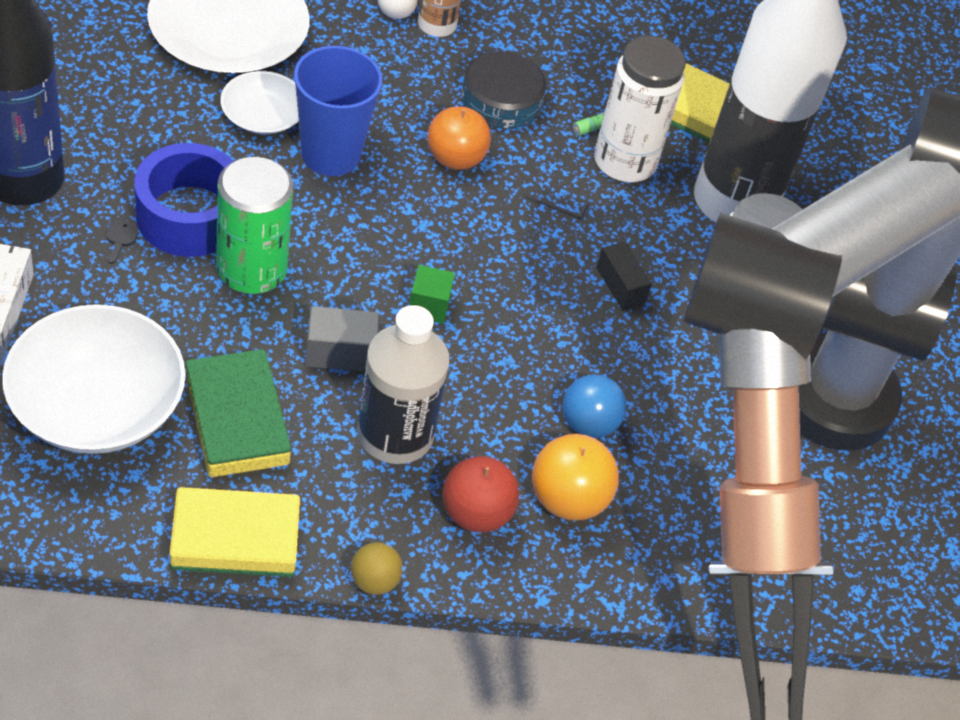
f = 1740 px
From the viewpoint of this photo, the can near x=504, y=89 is 1.78 meters away.
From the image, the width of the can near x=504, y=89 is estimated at 0.08 meters.
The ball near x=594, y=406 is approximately 0.05 meters in width.
